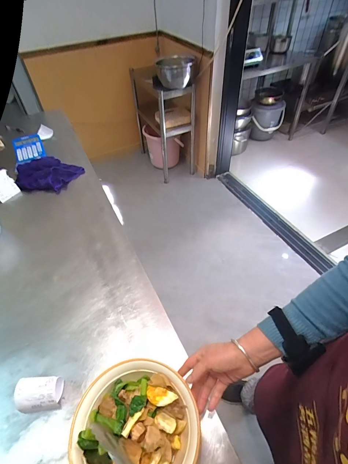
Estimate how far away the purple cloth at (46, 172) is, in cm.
104.0
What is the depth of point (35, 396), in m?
0.50
